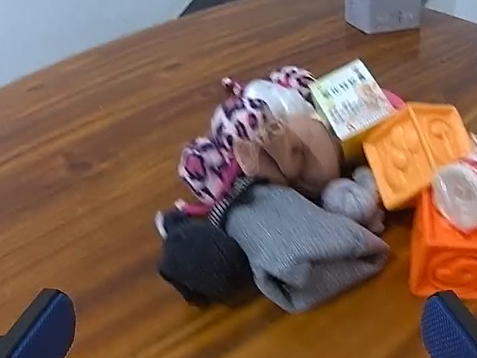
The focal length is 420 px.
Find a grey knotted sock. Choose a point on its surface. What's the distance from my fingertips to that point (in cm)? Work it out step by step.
Where the fingertips would meet: at (244, 280), depth ≈ 13.1 cm
Grey knotted sock: at (306, 253), depth ≈ 22.7 cm
Ahead = object depth − fingertip depth = 22.7 − 13.1 = 9.6 cm
Right of the fingertips ≈ 3.4 cm
Down from the fingertips ≈ 1.1 cm
Straight-line distance = √(ahead² + right² + down²) = √(9.6² + 3.4² + 1.1²) = 10.2 cm
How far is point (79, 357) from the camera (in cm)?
23.6
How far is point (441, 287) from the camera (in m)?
0.234
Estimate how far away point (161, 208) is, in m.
0.347
